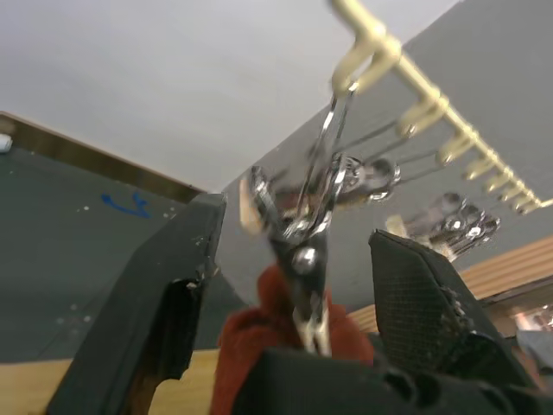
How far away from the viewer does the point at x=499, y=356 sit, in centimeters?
About 6.0 centimeters.
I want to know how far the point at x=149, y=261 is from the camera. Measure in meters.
About 0.066 meters.
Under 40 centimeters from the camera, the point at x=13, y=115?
No.
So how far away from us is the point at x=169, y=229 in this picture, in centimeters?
About 7.5 centimeters.
